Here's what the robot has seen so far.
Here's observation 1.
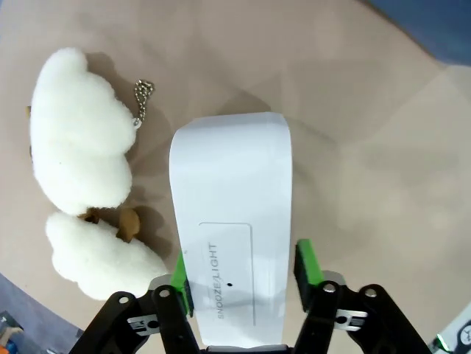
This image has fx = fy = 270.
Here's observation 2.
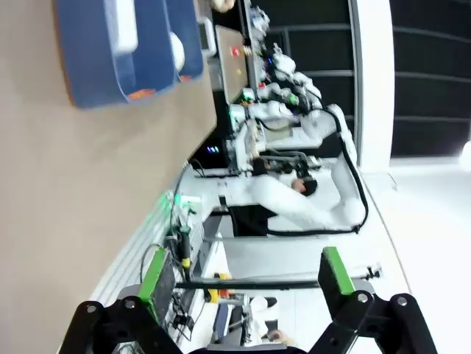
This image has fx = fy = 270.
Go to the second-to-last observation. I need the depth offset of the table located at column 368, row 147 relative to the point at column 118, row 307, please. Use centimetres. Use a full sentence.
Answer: Along the optical axis, the table located at column 368, row 147 is offset behind the point at column 118, row 307 by 7.1 cm.
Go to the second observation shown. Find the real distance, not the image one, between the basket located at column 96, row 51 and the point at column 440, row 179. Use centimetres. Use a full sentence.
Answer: Going straight from the basket located at column 96, row 51 to the point at column 440, row 179 covers 470.1 cm.
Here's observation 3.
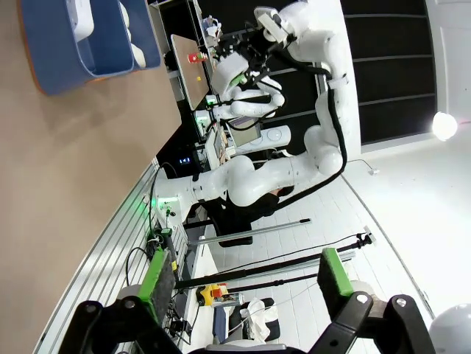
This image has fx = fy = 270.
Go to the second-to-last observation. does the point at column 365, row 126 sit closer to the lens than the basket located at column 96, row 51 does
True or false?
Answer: false
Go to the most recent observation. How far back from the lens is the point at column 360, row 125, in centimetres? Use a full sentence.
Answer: The camera is separated from the point at column 360, row 125 by 414.7 cm.
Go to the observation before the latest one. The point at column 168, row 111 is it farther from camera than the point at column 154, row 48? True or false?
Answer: true
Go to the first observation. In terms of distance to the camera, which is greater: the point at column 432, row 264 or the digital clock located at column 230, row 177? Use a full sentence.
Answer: For the point at column 432, row 264 versus the digital clock located at column 230, row 177, the deeper object is the point at column 432, row 264.
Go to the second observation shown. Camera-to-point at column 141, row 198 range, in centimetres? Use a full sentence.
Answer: Measured from the camera, the point at column 141, row 198 is 51.1 cm away.
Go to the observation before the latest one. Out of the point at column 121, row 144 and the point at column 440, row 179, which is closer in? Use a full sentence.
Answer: From the camera's viewpoint, the closer of the point at column 121, row 144 and the point at column 440, row 179 is the point at column 121, row 144.
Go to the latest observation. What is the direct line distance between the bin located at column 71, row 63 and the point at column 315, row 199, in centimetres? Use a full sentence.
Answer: Measured point to point, the bin located at column 71, row 63 and the point at column 315, row 199 are 362.3 cm apart.
